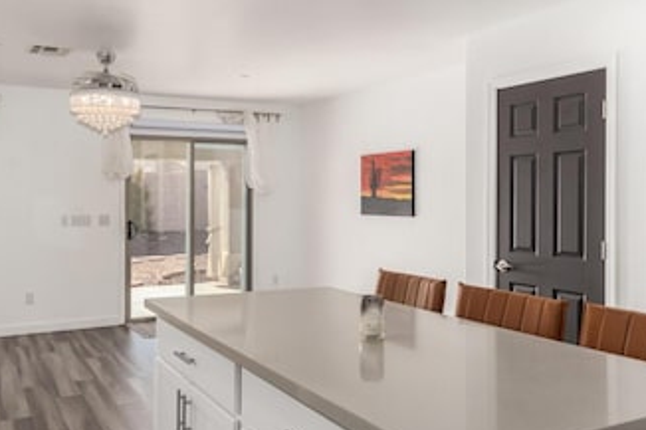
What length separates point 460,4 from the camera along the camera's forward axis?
3.58 metres

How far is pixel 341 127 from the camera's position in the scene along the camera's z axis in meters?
6.70

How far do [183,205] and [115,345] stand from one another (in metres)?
1.93

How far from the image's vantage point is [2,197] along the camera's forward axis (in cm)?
544

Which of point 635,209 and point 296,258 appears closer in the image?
point 635,209

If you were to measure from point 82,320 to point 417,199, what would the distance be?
3.57m

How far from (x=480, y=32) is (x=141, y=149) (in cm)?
380

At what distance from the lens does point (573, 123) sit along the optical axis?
361 centimetres

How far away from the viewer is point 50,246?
5.72m

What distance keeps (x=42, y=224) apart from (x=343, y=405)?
205 inches

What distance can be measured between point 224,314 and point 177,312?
0.20 m

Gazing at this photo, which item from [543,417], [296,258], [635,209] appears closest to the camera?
[543,417]

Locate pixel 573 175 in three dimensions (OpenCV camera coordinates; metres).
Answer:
(1.41, -0.23, 3.64)

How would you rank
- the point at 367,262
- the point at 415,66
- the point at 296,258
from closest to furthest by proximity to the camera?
the point at 415,66, the point at 367,262, the point at 296,258

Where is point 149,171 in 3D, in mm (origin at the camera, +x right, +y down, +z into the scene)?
(-1953, -488, 6419)

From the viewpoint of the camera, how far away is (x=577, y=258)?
3.64 m

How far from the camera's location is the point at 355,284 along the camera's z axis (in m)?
6.50

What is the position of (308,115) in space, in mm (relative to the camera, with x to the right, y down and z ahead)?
(-217, -1224, 7322)

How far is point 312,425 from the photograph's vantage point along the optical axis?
59.3 inches

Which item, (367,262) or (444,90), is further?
(367,262)

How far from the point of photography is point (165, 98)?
6.32 m

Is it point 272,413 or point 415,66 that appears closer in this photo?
point 272,413

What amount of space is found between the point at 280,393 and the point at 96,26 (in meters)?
2.96
